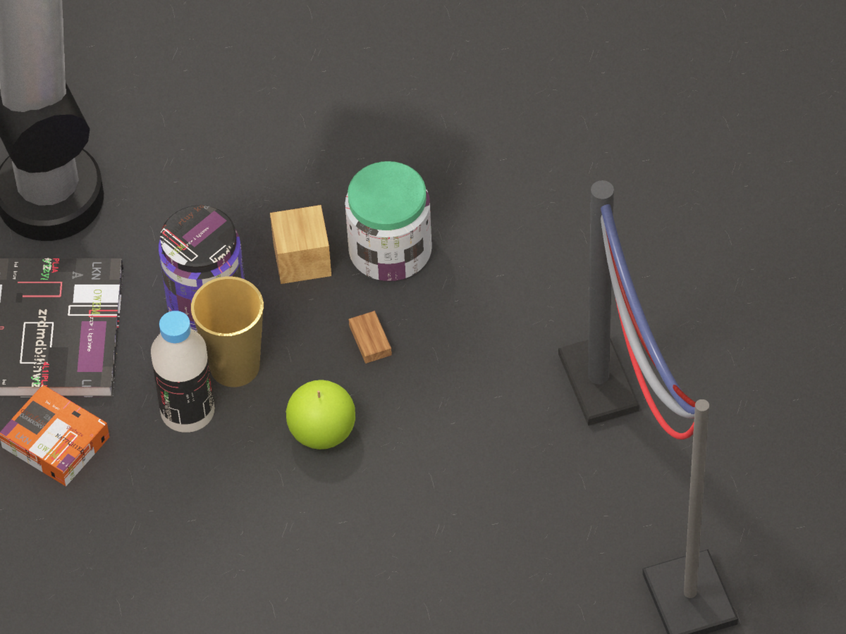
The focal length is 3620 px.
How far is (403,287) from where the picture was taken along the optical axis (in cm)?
377.8

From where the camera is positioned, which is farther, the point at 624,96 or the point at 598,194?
the point at 624,96

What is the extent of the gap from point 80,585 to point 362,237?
1.533 ft

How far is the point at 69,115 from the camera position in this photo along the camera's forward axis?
3.682 metres

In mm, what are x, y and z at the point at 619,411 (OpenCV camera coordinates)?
(199, 96, 3669)

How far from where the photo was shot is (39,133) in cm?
368.4

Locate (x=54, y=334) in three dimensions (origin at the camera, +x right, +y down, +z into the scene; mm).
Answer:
(-380, 19, 3732)

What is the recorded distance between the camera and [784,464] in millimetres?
3641

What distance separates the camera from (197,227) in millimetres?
3679

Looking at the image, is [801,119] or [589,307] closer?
[589,307]

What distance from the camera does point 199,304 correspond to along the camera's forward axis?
3656 mm

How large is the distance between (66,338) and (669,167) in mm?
668

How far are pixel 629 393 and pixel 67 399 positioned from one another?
0.571 meters

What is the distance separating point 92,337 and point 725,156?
27.75 inches

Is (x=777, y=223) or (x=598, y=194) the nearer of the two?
(x=598, y=194)

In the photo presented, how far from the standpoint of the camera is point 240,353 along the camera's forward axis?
3.654m

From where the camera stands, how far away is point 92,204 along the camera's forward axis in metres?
3.815
